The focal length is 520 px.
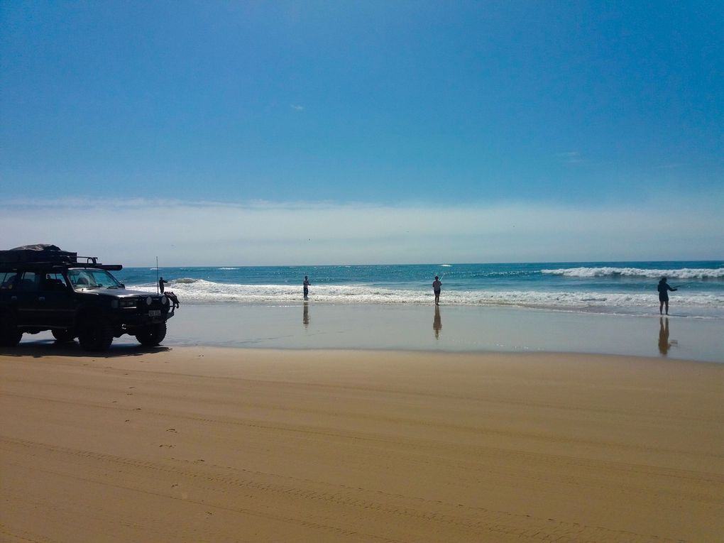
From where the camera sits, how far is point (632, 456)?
5.07m

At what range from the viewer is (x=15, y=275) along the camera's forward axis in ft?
41.7

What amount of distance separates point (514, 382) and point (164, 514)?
6121mm

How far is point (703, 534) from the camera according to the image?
142 inches

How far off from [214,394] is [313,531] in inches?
169

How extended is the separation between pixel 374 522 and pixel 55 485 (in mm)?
2713

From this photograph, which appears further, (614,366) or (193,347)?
(193,347)

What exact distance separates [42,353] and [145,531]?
32.9 ft

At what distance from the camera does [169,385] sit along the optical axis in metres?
8.09

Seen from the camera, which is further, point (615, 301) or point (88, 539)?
point (615, 301)

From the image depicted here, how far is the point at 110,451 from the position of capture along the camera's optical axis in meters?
5.08

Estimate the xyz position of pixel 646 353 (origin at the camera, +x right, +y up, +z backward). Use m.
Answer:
(6.67, -1.91, -12.18)

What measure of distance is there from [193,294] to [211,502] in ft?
124

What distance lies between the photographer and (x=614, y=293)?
3491 centimetres

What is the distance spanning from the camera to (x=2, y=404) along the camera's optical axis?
6.83 m

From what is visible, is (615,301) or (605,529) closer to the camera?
(605,529)

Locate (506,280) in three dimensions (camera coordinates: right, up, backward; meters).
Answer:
(15.12, -0.97, -54.38)

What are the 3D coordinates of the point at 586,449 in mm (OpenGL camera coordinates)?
(2260, -1793, -5227)

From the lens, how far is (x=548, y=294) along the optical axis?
111 ft

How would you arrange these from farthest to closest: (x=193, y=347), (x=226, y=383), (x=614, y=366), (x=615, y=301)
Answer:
(x=615, y=301) > (x=193, y=347) > (x=614, y=366) > (x=226, y=383)

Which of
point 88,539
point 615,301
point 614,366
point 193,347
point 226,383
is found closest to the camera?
point 88,539

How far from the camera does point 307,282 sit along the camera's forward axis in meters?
31.8

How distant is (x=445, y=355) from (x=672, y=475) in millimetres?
6866
